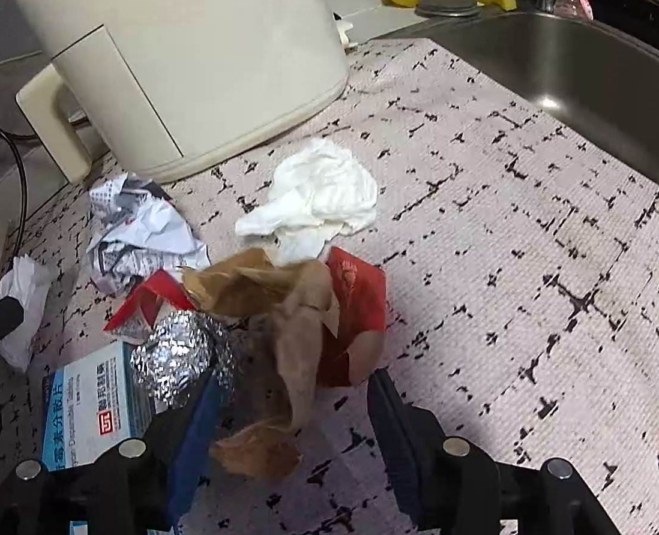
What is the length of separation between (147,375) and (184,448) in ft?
0.196

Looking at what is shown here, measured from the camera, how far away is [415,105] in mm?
240

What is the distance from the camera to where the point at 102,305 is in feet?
0.673

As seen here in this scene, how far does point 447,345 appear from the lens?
14.6 cm

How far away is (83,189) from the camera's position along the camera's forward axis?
31.2 cm

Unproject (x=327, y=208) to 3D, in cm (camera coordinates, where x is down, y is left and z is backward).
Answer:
(-3.0, 0.1, -18.6)

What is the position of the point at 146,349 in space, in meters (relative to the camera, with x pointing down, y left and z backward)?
(0.031, 0.069, -0.126)

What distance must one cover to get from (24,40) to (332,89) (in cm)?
35.7

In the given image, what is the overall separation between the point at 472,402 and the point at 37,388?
0.837 ft

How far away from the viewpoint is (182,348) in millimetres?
128

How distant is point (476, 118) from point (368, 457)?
212 millimetres

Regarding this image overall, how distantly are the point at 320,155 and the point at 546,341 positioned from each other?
0.158 m

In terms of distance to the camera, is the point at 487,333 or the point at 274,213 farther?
the point at 274,213

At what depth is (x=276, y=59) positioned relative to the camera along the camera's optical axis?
208 mm

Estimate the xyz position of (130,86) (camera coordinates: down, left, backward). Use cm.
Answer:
(-11.3, 11.8, -18.3)

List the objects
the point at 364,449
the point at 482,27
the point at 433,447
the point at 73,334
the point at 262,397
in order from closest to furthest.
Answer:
the point at 433,447 < the point at 364,449 < the point at 262,397 < the point at 73,334 < the point at 482,27

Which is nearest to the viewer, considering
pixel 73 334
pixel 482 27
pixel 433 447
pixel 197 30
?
pixel 433 447

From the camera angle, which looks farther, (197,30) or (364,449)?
(197,30)

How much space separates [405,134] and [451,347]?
0.463 ft

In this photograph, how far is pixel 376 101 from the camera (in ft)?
0.831

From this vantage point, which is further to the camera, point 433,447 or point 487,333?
point 487,333

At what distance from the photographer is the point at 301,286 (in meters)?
0.125

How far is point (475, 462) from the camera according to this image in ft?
0.231
